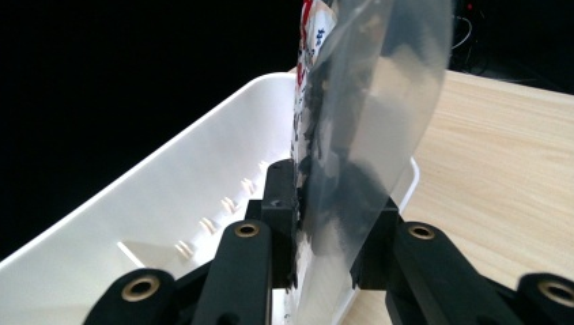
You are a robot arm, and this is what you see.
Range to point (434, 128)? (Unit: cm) Close to 30.8cm.
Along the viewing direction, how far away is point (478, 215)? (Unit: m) Depth: 0.227m.
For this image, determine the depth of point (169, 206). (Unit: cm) About 22.4cm.
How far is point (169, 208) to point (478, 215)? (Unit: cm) It's about 23.7cm.
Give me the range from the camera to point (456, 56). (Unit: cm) It's about 133.3cm away.
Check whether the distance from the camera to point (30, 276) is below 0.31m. yes
